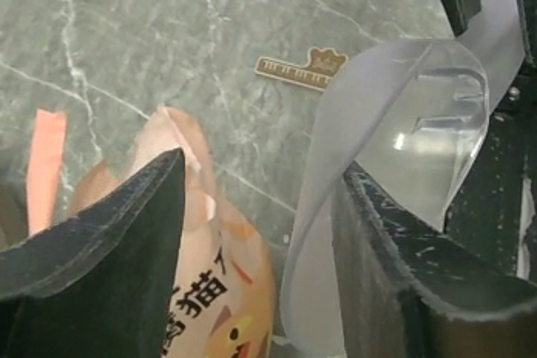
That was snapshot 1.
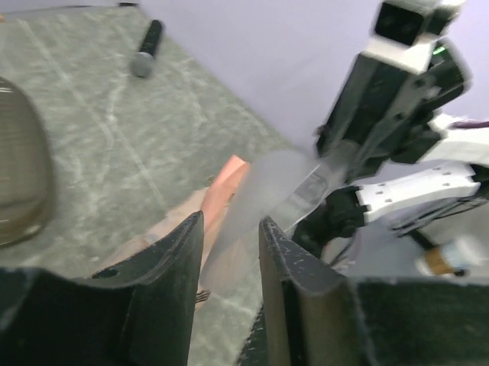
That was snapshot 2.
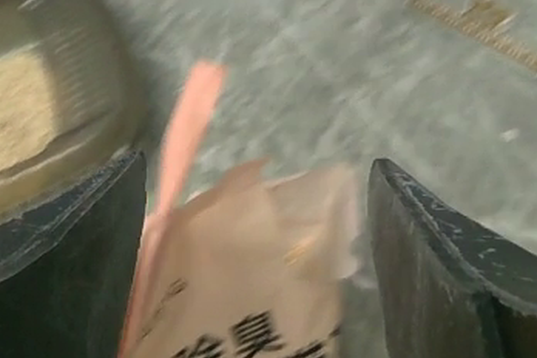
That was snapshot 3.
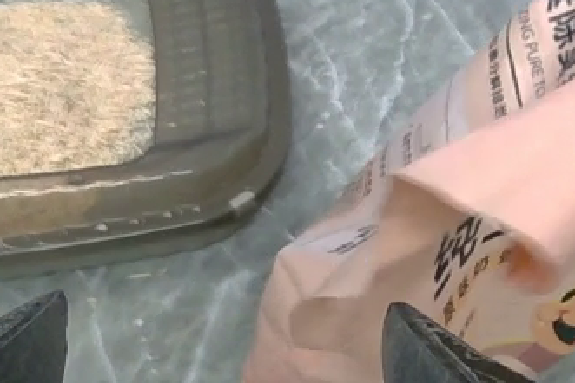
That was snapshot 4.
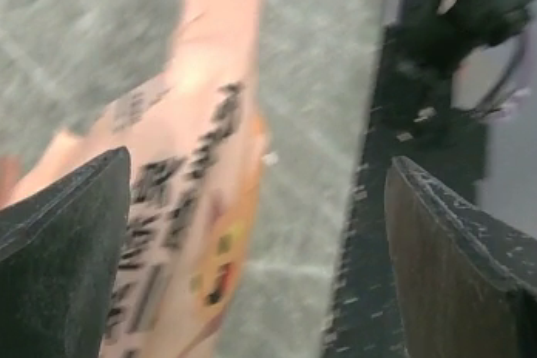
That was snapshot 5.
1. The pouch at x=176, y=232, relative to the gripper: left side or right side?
Left.
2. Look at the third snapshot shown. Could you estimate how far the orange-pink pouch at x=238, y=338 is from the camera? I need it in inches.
Roughly 10.8in.
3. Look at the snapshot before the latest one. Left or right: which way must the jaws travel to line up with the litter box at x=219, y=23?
Left.
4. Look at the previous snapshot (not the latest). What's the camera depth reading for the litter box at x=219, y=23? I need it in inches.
Roughly 15.2in.
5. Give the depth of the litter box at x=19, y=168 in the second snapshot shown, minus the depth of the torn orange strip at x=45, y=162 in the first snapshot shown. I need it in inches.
3.9in.
